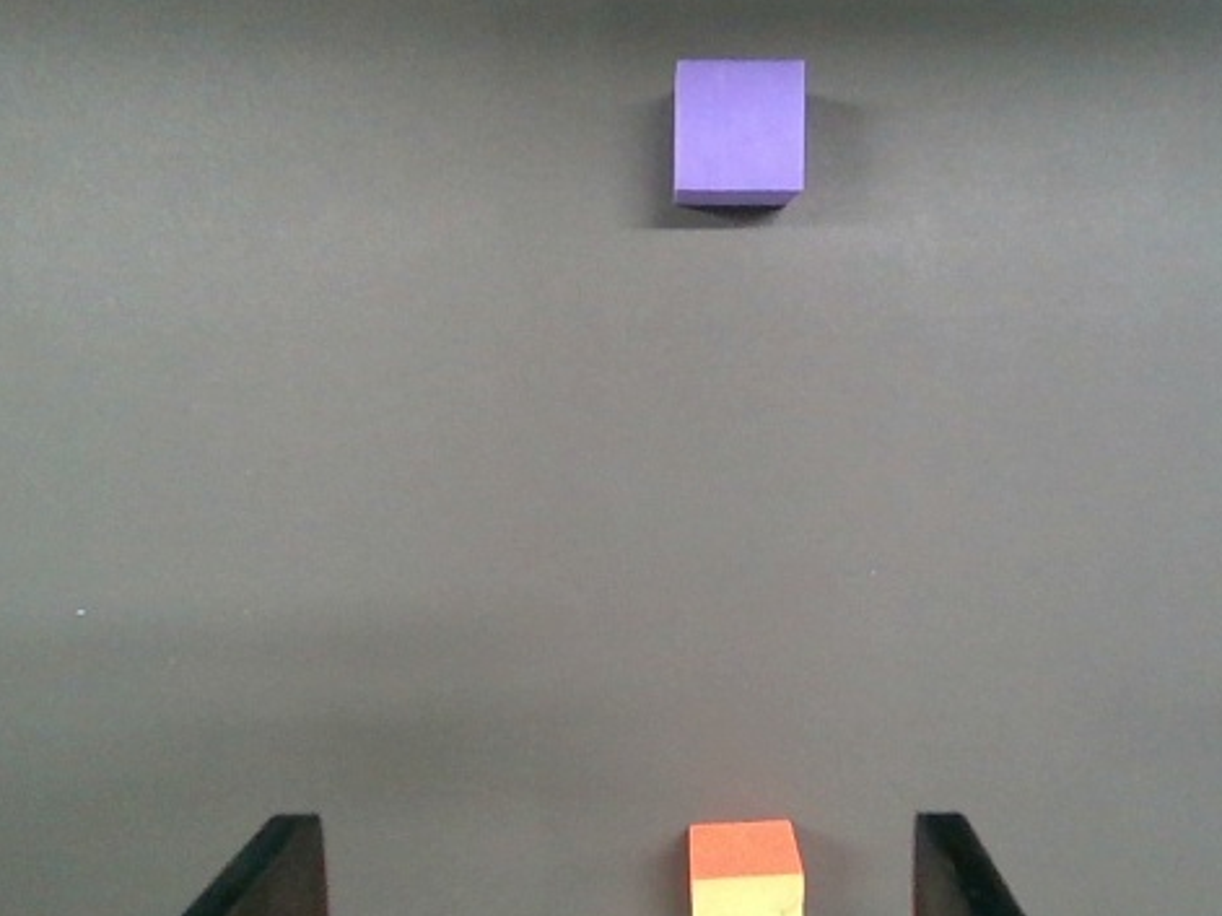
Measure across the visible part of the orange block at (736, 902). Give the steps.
True size ≈ 6.0 cm
Opposite edges: (691, 905), (802, 899)
Size in the image = sqrt((802 - 691)^2 + (905 - 899)^2) = 111 px
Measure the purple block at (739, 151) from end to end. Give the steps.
True size ≈ 6.7 cm
Opposite edges: (739, 60), (739, 206)
Size in the image = 206 - 60 = 146 px
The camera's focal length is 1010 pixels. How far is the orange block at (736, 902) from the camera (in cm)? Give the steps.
Distance = focal length * true size / size in the image = 1010 * 6.0 / 111 = 54.6 cm
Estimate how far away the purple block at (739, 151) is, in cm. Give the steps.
Distance = focal length * true size / size in the image = 1010 * 6.7 / 146 = 46.3 cm
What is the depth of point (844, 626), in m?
0.58
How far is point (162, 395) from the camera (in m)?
0.56
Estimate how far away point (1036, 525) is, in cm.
56.8
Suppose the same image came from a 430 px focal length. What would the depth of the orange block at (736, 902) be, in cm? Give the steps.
Distance = focal length * true size / size in the image = 430 * 6.0 / 111 = 23.2 cm
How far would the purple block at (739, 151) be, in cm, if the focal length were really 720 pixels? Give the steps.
Distance = focal length * true size / size in the image = 720 * 6.7 / 146 = 33.0 cm
